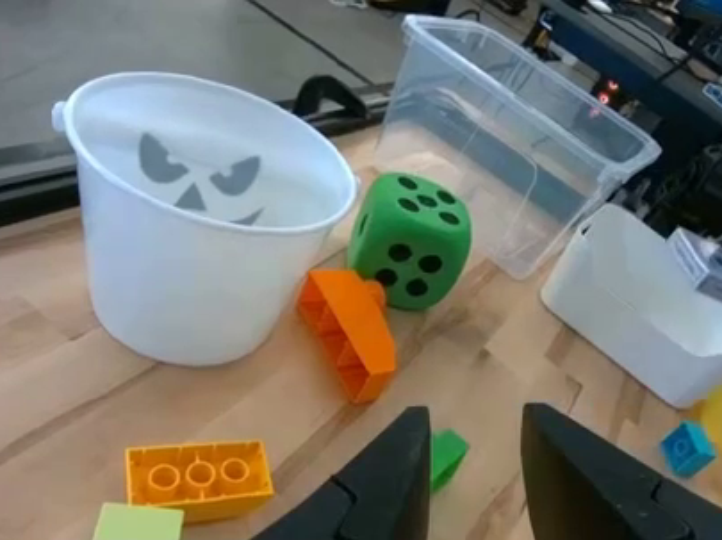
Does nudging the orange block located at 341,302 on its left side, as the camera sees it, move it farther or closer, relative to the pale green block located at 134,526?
farther
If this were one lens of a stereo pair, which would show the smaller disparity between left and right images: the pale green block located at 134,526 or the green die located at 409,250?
the green die
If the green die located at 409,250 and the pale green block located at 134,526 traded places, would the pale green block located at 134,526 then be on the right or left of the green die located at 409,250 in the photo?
right
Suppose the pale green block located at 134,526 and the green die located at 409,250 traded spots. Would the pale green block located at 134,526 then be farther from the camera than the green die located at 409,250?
yes
